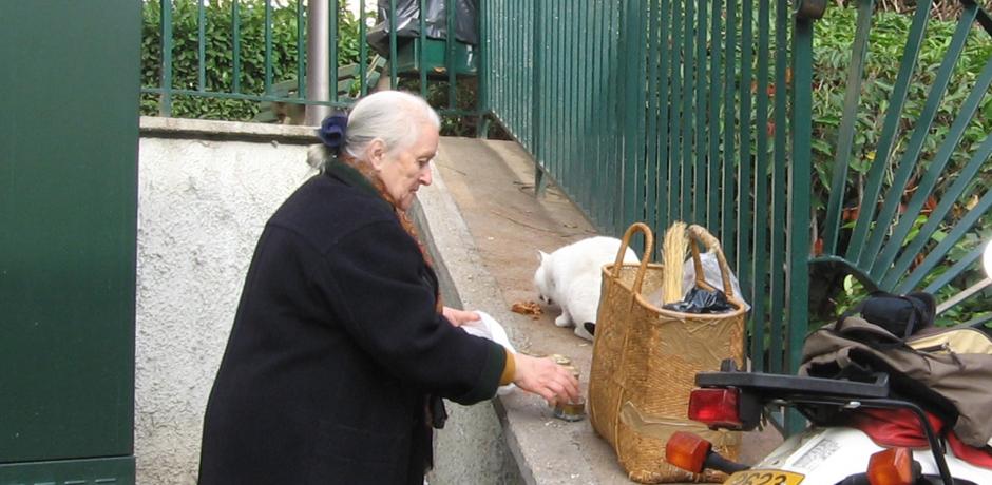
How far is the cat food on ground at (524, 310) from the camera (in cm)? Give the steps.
Edges: (512, 304), (542, 313)
Real span ~ 11.5 cm
Span in pixels = sqrt((542 - 512)**2 + (313 - 304)**2) = 31 px
Focal length ~ 1030 px
Depth = focal length * real span / span in pixels = 1030 * 11.5 / 31 = 382.1 cm
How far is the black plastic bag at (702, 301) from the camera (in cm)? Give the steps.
Edges: (662, 305), (733, 305)
Real span ~ 15.9 cm
Span in pixels = 733 - 662 = 71 px
Depth = focal length * real span / span in pixels = 1030 * 15.9 / 71 = 230.7 cm
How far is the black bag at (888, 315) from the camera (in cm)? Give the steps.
Edges: (850, 313), (935, 314)
Real span ~ 14.5 cm
Span in pixels = sqrt((935 - 850)**2 + (314 - 313)**2) = 85 px
Depth = focal length * real span / span in pixels = 1030 * 14.5 / 85 = 175.7 cm
